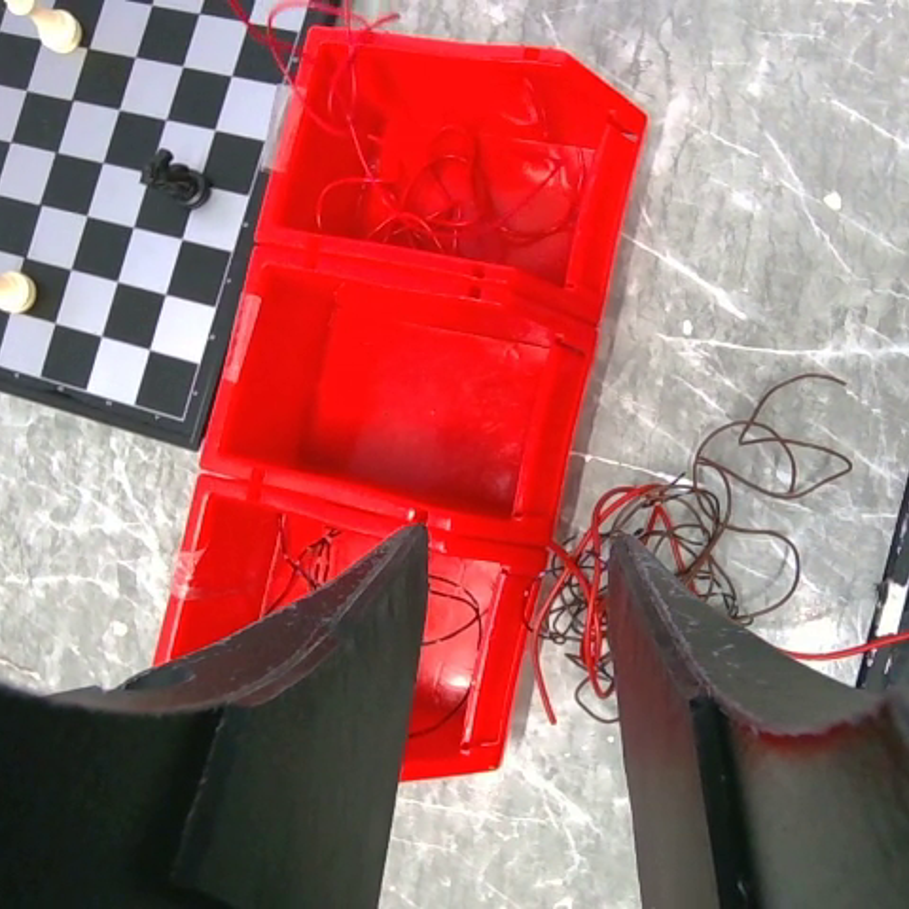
sideways move to the red tray seen at (438, 114):
6.2cm to the left
fingers to the red tray seen at (438, 114) forward along the tool axis:
34.8cm
